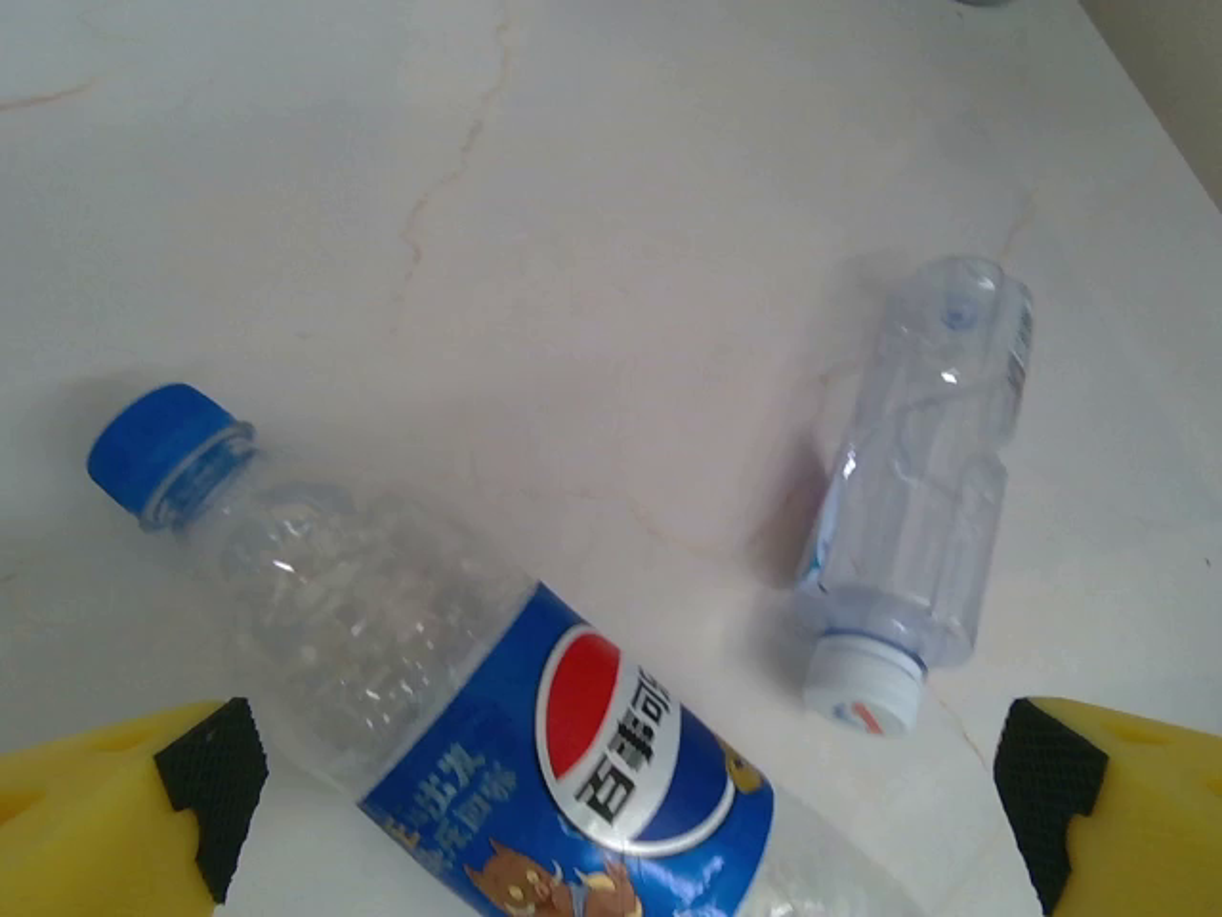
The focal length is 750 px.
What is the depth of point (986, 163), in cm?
41.0
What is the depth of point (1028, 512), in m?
0.319
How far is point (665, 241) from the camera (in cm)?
29.5
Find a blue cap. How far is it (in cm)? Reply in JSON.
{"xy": [176, 419], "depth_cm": 16.3}
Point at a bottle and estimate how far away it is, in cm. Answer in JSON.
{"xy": [892, 577], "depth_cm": 22.1}
